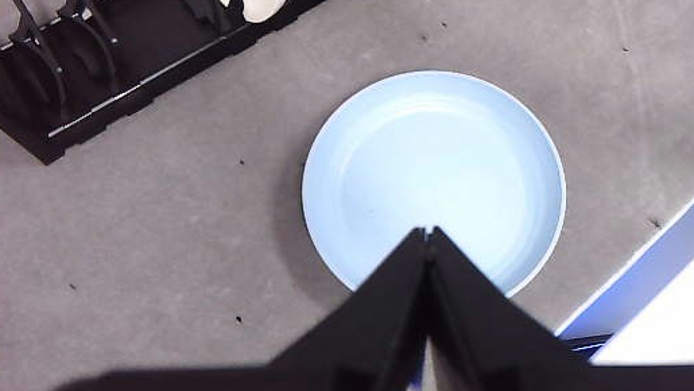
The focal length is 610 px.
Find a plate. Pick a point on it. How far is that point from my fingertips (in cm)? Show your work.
Where the fingertips would meet: at (431, 270), depth ≈ 12.3 cm
Plate: at (430, 148), depth ≈ 49.7 cm
Ahead = object depth - fingertip depth = 49.7 - 12.3 = 37.4 cm
Right of the fingertips ≈ 0.2 cm
Down from the fingertips ≈ -0.9 cm
Total distance = √(ahead² + right² + down²) = √(37.4² + 0.2² + (-0.9)²) = 37.4 cm
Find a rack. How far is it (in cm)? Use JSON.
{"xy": [68, 76], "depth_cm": 50.8}
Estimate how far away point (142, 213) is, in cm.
47.0
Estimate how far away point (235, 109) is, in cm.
51.4
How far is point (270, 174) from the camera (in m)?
0.488
